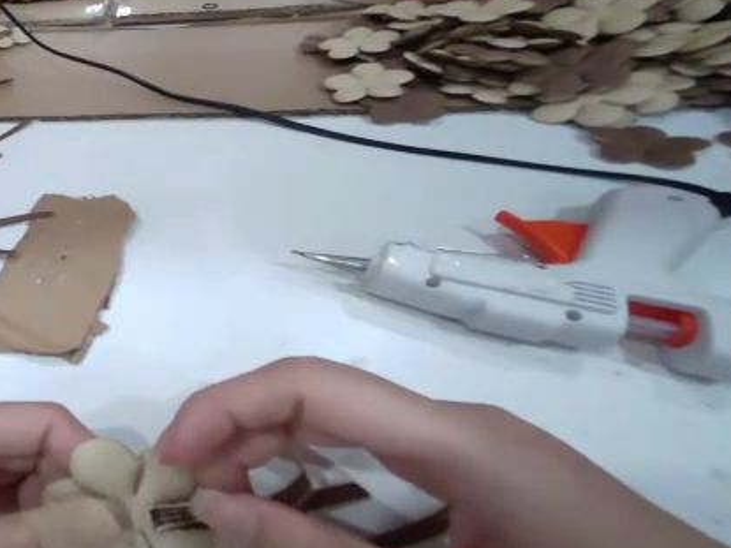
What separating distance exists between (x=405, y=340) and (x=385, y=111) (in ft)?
0.665

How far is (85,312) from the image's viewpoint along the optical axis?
22.4cm

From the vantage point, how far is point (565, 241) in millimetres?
312

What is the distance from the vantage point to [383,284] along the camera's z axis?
0.267 metres

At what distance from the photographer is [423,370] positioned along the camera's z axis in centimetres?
25.9

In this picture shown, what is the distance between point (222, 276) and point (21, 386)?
0.362 feet

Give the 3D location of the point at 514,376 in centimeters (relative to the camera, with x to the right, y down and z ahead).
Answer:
(4.5, 4.8, 27.0)

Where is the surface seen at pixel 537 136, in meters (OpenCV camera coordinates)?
(0.082, -0.100, 0.404)

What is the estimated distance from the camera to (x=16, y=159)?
0.291 m

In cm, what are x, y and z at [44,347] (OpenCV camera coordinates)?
(-11.2, 4.3, 20.7)

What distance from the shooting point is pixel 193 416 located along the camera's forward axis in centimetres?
13.4

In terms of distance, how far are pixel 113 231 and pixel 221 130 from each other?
13.1 cm

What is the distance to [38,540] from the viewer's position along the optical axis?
115 millimetres

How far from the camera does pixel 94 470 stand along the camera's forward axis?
136mm

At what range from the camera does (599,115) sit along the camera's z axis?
41.7cm
